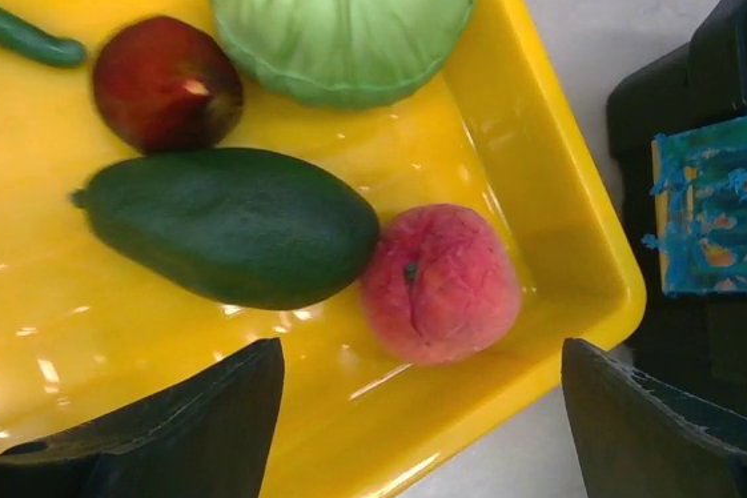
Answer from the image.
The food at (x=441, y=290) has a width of 5.7 cm.
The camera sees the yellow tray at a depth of 20.3 cm.
